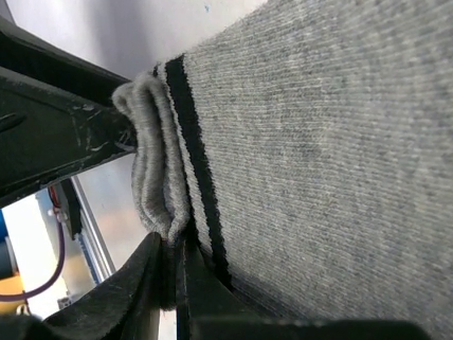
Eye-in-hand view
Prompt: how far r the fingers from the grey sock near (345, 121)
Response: ~90 millimetres

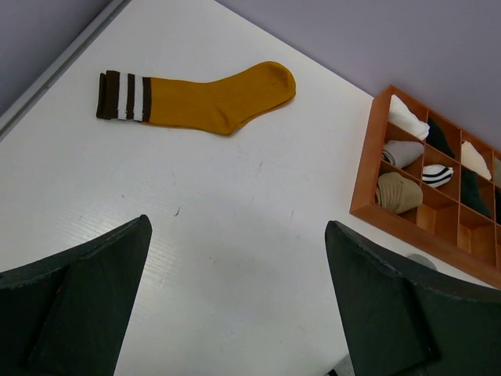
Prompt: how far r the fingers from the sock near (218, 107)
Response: ~349 millimetres

